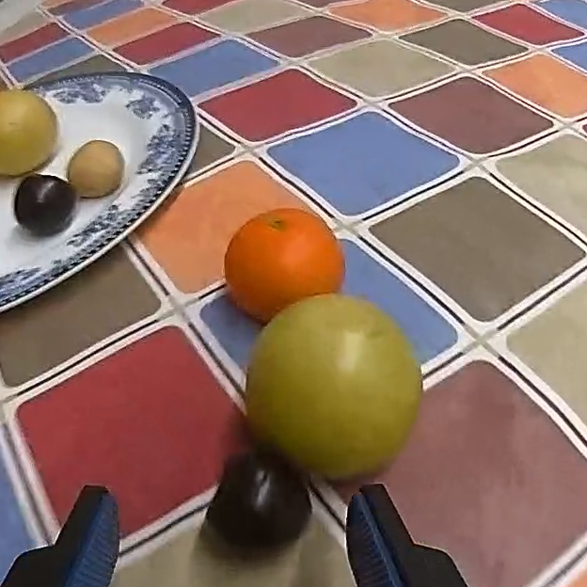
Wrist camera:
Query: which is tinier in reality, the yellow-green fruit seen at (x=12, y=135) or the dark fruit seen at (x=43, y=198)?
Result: the dark fruit
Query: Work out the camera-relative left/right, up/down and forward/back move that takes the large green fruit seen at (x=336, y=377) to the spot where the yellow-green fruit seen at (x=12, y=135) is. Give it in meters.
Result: left: 0.138 m, up: 0.115 m, forward: 0.133 m
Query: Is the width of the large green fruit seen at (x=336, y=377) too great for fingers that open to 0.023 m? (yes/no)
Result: yes
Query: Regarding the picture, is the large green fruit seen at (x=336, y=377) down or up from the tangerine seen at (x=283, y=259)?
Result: down
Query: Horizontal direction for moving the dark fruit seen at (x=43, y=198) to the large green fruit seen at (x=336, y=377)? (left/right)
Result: right
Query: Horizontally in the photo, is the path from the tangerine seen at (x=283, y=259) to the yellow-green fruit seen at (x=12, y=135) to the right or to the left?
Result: left
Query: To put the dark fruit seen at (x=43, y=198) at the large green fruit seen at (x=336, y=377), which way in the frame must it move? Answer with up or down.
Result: down
